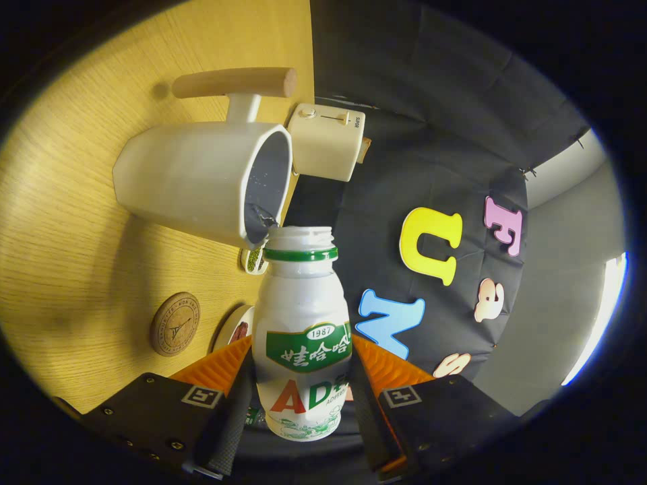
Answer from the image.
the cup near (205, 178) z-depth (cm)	7.8
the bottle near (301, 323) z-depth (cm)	9.1
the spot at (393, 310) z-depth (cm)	72.2
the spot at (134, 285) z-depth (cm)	11.8
